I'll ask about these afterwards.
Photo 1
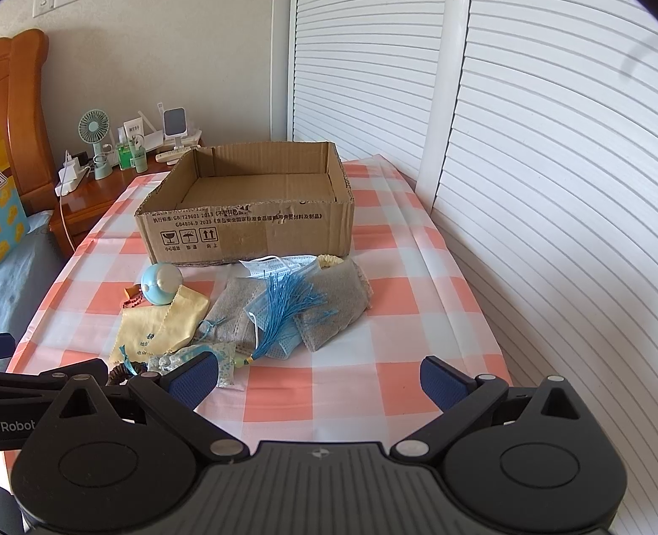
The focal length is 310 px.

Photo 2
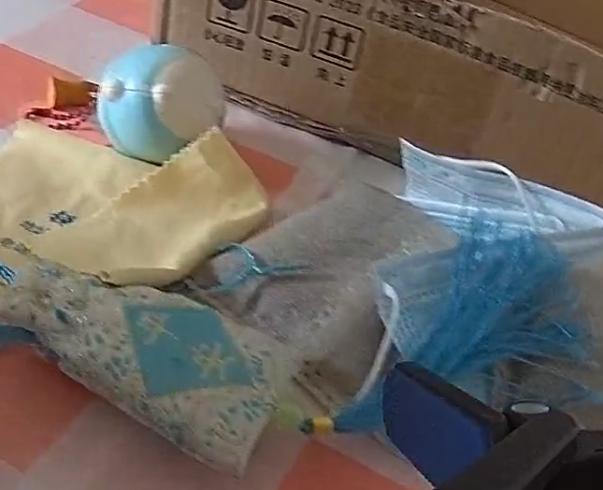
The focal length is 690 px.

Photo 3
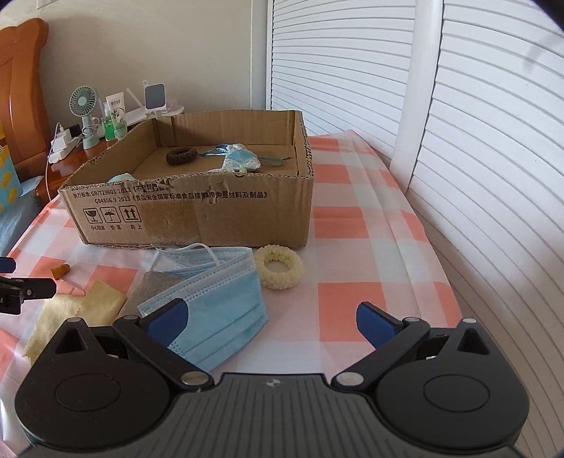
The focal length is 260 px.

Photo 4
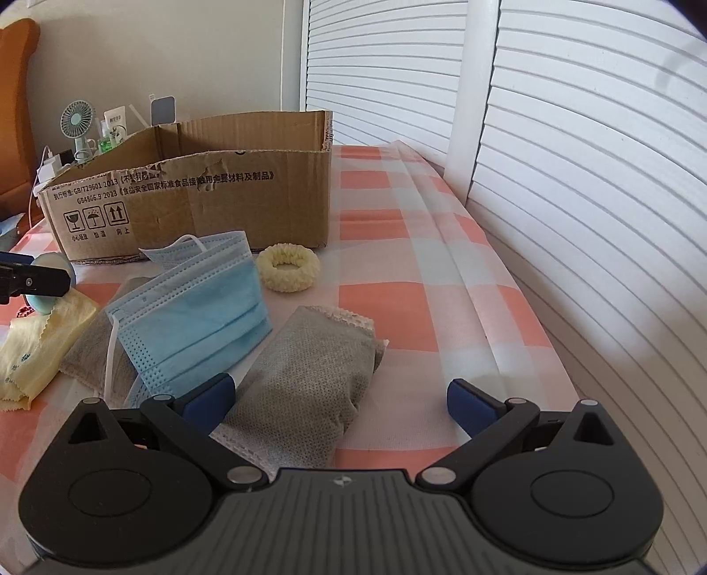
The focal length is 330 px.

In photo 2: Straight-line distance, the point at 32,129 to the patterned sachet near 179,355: 137 millimeters.
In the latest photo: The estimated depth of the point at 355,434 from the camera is 134 millimeters.
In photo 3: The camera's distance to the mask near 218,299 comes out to 167 millimeters.
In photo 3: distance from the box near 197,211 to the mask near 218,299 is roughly 85 millimeters
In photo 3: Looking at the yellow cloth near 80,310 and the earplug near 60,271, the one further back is the earplug.
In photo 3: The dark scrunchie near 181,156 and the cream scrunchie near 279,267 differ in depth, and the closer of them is the cream scrunchie.
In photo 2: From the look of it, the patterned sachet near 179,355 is 171 millimeters from the camera.
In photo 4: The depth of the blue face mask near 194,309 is 152 millimeters.
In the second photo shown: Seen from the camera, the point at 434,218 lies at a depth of 250 millimeters.
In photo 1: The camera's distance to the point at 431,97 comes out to 494 millimeters.
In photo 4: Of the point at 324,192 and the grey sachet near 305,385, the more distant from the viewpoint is the point at 324,192.
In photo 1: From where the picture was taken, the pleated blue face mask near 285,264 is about 305 millimeters away.
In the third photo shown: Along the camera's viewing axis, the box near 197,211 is 216 millimeters out.
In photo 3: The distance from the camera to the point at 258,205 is 212 millimeters.
